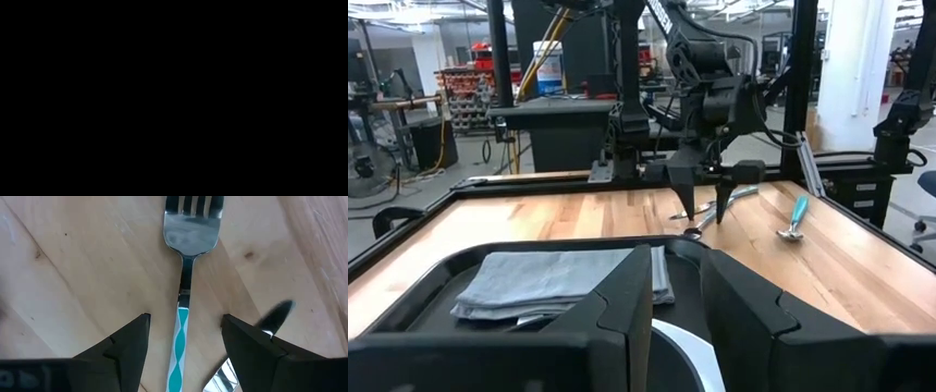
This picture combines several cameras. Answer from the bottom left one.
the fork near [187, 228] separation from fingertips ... 5 cm
